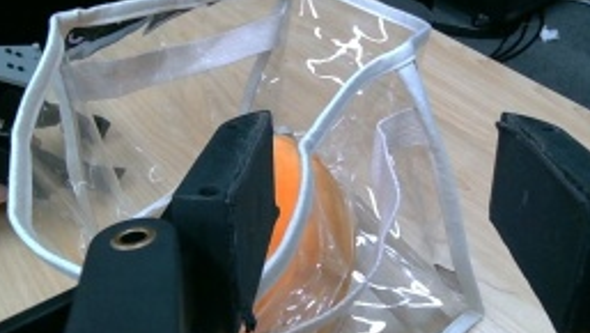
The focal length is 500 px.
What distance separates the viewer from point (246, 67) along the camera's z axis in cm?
40.0

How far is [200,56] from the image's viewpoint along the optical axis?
1.268 ft

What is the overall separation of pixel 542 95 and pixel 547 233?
0.49 metres

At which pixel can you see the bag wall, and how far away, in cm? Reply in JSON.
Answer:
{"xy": [363, 76], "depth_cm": 24.7}

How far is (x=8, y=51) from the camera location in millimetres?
392

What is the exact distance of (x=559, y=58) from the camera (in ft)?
4.96

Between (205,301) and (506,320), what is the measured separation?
13.09 inches

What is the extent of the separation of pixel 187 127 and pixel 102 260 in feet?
1.50

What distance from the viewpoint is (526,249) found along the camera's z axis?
89 mm

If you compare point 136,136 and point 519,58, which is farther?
point 519,58

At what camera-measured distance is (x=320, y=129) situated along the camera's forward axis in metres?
0.23

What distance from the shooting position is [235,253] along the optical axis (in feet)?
0.26

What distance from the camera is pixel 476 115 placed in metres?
0.49

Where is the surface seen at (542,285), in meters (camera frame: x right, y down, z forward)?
(0.043, 0.021, 0.084)

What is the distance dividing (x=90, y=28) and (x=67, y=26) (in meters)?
0.04

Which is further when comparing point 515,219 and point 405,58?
point 405,58

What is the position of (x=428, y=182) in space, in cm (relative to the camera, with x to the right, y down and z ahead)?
(8.1, 1.0, 29.7)

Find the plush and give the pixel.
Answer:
[288,194]
